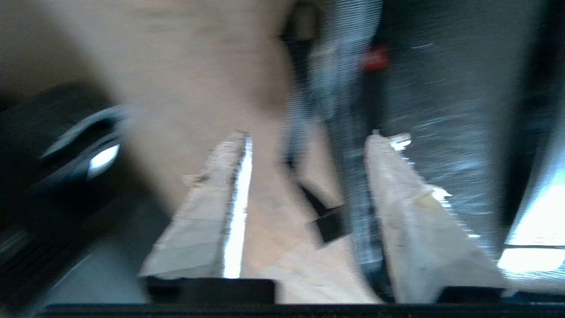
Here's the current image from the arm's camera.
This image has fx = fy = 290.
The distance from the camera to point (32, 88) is thirty-eight centimetres.
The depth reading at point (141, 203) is forty-one centimetres.
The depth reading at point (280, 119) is thirty-three centimetres.
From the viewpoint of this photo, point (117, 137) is thirty-seven centimetres away.
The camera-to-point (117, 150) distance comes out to forty centimetres.
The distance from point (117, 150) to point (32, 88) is fourteen centimetres.
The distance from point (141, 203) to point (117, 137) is ten centimetres.
